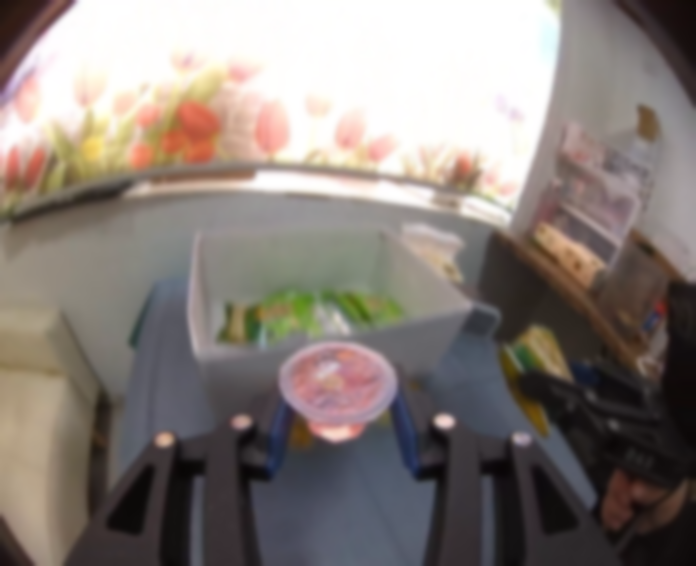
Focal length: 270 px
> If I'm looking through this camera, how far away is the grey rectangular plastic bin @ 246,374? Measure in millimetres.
193 mm
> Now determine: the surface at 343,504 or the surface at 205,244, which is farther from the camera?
the surface at 205,244
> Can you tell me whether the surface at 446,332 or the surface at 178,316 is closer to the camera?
the surface at 446,332
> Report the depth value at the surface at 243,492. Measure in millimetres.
52 mm
